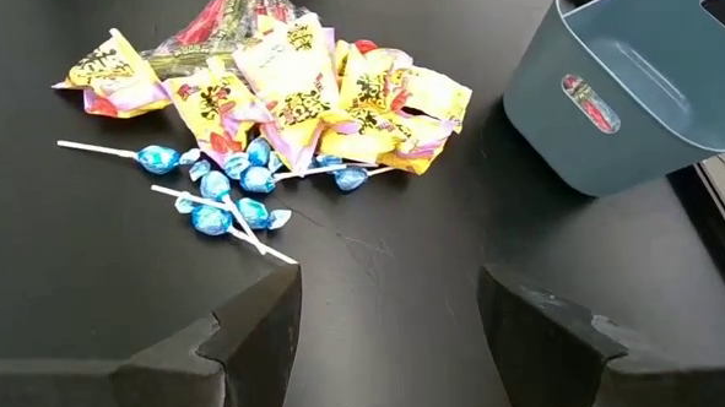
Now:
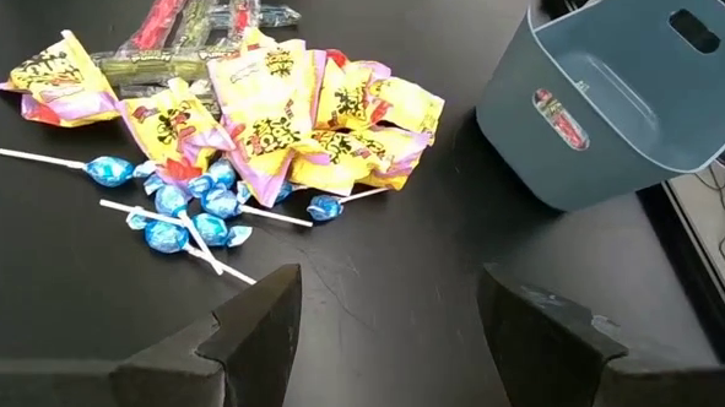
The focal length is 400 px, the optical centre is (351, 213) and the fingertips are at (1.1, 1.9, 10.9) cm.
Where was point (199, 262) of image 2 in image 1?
[243, 244]
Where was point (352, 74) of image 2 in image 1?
[374, 61]
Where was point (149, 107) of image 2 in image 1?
[191, 84]
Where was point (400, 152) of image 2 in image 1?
[425, 138]
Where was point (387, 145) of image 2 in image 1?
[413, 130]
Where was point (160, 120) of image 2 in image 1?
[201, 97]
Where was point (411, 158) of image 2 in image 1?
[436, 144]
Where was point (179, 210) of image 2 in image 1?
[223, 194]
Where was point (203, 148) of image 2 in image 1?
[242, 123]
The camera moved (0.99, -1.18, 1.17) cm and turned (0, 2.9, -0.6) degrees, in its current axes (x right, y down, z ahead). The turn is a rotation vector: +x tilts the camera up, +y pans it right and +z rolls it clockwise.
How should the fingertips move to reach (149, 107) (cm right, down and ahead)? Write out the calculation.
Match in image 1: (191, 84)
Lens distortion: small, but the point shifts too little to triangulate reliably
Estimated depth ~ 26.4 cm
Right of the camera ~ -13.5 cm
Down from the camera ~ -7.1 cm
Offset = (right, down, depth) - fingertips = (-13.5, -7.1, 26.4) - (1.1, 1.9, 10.9) = (-14.6, -9.0, 15.5) cm
Between the fingers? no
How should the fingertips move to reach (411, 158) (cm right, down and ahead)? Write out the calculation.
Match in image 1: (436, 144)
Lens distortion: small, but the point shifts too little to triangulate reliably
Estimated depth ~ 32.0 cm
Right of the camera = (x - centre x) * depth / focal length = (411 - 351) * 32.0 / 400 = 4.8 cm
Down from the camera = (y - centre y) * depth / focal length = (158 - 213) * 32.0 / 400 = -4.4 cm
Offset = (right, down, depth) - fingertips = (4.8, -4.4, 32.0) - (1.1, 1.9, 10.9) = (3.7, -6.3, 21.1) cm
Between the fingers? no
